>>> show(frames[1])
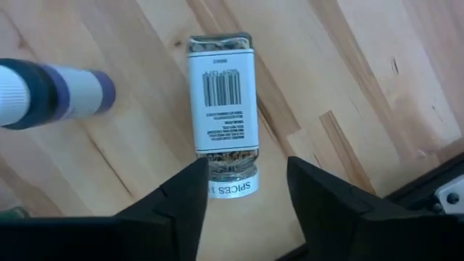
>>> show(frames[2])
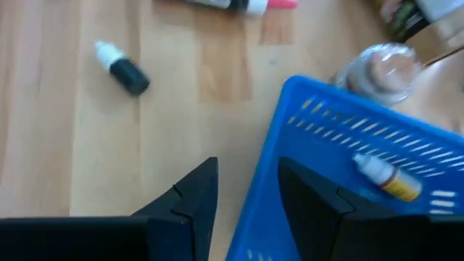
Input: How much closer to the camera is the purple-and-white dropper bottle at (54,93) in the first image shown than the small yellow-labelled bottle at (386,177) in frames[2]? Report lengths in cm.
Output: 4.3 cm
